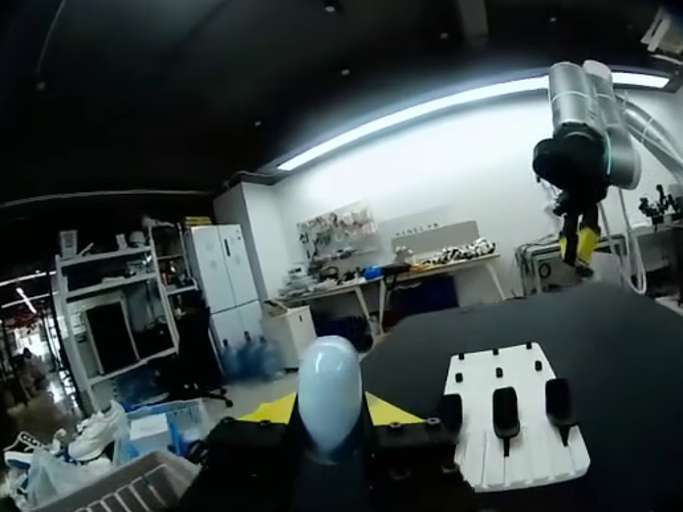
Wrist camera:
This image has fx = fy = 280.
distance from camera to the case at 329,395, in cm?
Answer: 8 centimetres
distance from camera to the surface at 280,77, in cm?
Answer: 281 centimetres
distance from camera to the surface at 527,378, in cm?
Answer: 28 centimetres
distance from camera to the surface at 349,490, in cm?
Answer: 20 centimetres
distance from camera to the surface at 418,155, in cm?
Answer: 321 centimetres
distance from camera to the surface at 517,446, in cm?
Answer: 17 centimetres
